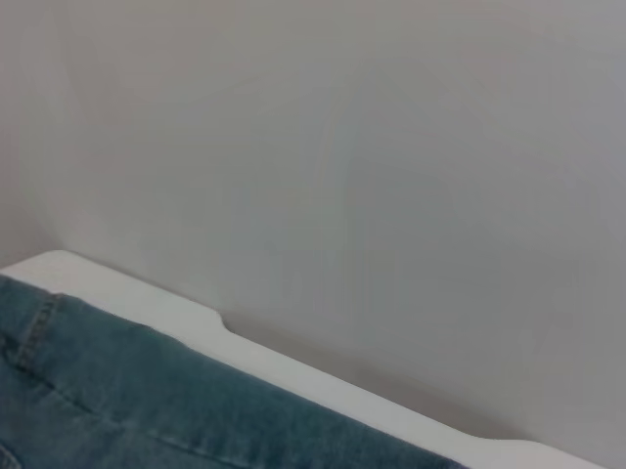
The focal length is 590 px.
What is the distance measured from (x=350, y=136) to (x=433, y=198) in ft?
0.289

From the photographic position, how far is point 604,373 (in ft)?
1.419

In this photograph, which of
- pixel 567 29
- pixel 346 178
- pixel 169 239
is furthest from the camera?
pixel 169 239

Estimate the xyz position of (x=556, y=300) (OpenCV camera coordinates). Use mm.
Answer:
(172, 47, 434)

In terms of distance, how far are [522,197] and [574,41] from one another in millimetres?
109

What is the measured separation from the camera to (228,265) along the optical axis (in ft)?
2.194

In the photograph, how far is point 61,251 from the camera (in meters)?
0.929

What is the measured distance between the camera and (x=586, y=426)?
18.03 inches

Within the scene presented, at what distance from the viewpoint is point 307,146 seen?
527mm

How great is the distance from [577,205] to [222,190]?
356 mm

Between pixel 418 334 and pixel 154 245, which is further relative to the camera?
pixel 154 245

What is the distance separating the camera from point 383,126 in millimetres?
469

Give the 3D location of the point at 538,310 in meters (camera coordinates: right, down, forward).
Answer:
(0.164, 0.056, 0.446)

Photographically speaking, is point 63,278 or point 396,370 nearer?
point 396,370

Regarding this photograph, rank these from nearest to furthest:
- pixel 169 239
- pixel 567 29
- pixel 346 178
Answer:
pixel 567 29 < pixel 346 178 < pixel 169 239

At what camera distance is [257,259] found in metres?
0.632

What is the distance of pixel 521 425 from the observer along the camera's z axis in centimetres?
49.5

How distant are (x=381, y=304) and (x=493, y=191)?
161 millimetres

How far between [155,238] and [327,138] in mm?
326

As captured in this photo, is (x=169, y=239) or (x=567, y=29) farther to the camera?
(x=169, y=239)

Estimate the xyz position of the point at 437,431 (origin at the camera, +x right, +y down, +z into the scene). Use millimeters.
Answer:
(100, 167, 507)

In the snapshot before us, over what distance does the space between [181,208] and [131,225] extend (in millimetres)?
118

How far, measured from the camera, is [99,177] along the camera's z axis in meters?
0.766
